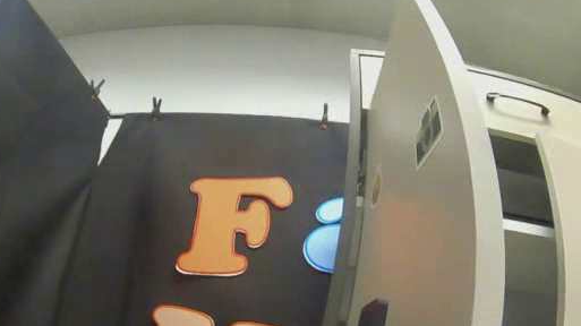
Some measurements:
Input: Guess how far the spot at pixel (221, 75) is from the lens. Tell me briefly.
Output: About 130.3 centimetres.
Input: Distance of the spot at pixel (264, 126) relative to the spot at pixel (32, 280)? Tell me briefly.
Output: That's roughly 73.8 centimetres.
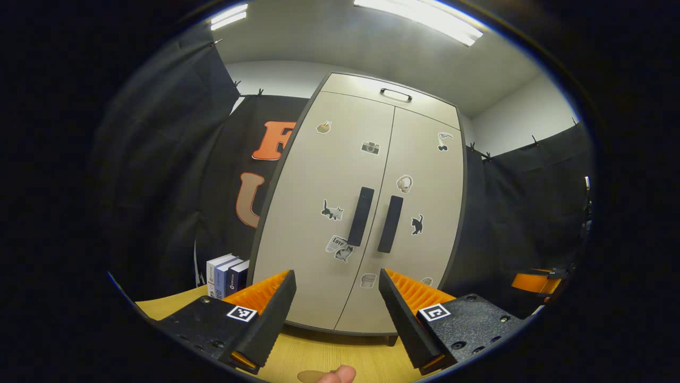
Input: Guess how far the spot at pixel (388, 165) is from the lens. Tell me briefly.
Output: About 40.0 centimetres.
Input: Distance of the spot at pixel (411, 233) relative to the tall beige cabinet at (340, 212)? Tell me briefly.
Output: That's roughly 18.7 centimetres.
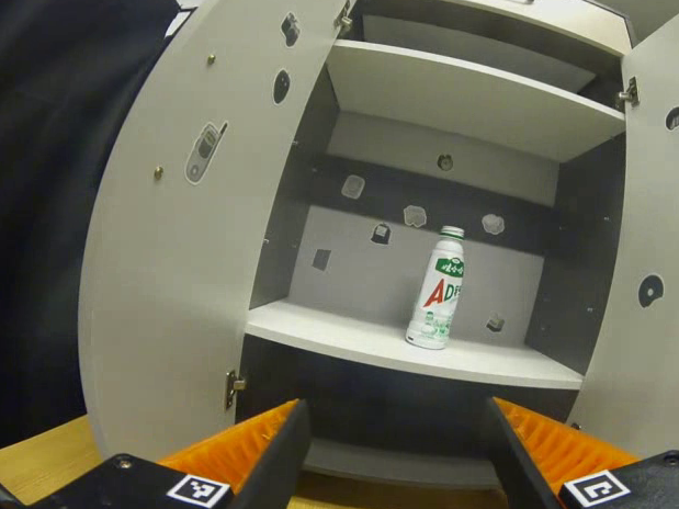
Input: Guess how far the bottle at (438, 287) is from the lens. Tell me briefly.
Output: About 47.7 centimetres.
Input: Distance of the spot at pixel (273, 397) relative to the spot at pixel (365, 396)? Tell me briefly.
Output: That's roughly 18.5 centimetres.
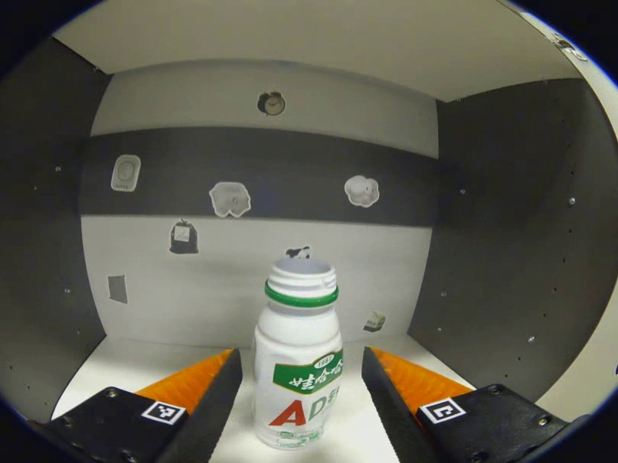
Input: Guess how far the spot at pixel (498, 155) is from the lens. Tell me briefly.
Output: About 21.4 centimetres.
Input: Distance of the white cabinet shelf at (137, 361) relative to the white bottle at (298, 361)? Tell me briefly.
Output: That's roughly 27.6 centimetres.
